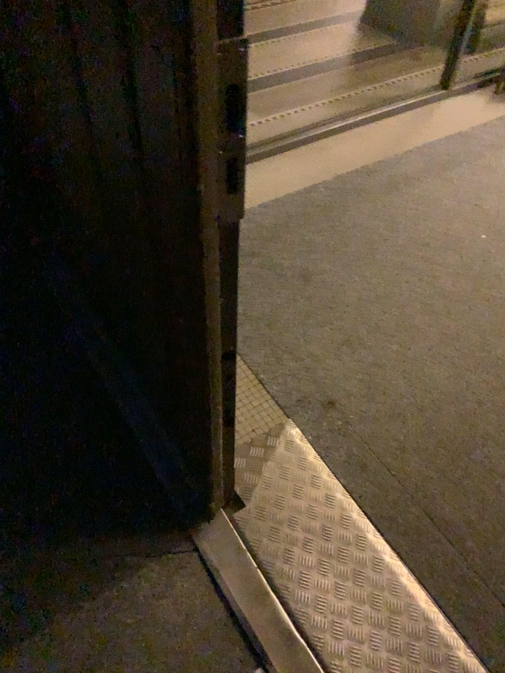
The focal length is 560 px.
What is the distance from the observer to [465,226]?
2234 millimetres

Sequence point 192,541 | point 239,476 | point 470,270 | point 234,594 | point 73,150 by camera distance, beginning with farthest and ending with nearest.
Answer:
point 470,270, point 239,476, point 192,541, point 234,594, point 73,150

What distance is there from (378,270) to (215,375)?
1.25 metres

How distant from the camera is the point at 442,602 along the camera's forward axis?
1.31 meters

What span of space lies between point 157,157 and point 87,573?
3.22ft

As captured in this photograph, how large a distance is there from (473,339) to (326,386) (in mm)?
547

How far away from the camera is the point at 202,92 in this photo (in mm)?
546

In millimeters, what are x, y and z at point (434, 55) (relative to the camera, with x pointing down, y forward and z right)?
(-1642, 3332, 1092)

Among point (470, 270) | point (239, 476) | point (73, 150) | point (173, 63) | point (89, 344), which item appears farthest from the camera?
point (470, 270)

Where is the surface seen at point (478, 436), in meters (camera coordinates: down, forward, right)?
(0.31, 1.60, 0.65)

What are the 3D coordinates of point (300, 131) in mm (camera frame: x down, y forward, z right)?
(-959, 2697, 235)

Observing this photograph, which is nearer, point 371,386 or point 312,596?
point 312,596

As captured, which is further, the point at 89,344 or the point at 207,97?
the point at 89,344

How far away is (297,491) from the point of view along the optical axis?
1.45 meters

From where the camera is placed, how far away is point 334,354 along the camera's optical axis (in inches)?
70.0

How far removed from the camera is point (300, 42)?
131 inches

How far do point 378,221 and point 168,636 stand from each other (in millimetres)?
1666

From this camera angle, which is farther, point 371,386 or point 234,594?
point 371,386

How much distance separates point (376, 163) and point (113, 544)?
6.43ft

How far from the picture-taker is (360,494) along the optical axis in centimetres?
146

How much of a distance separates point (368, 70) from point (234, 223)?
2854mm

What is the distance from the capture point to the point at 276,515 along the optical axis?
54.8 inches

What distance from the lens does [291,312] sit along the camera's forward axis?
1893 millimetres
